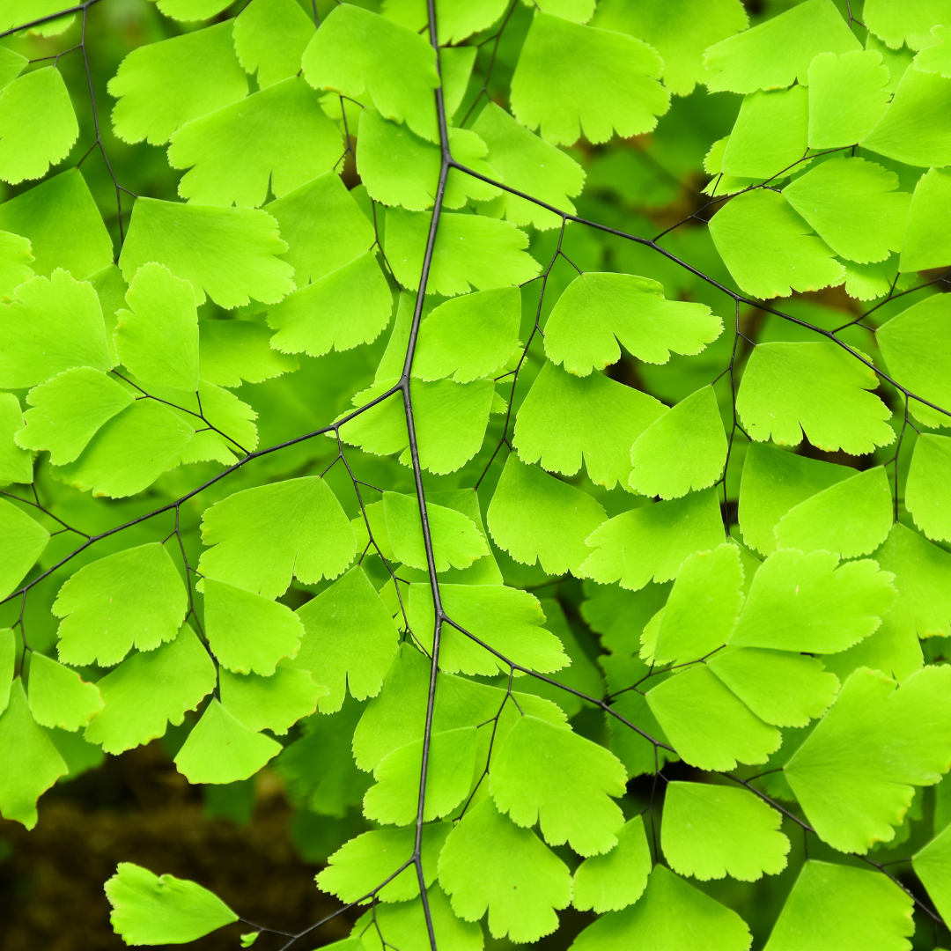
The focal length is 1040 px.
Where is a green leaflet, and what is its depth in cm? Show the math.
Pixel: (622, 321)
Endpoints: (545, 328), (720, 321)
Size in the image = sqrt((720 - 545)**2 + (328 - 321)**2) = 175 px
Actual size ~ 1.5 cm
Distance = focal length * actual size / size in the image = 1040 * 1.5 / 175 = 8.9 cm
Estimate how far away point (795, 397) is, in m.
0.09
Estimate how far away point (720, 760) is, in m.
0.08
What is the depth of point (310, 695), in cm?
8.6
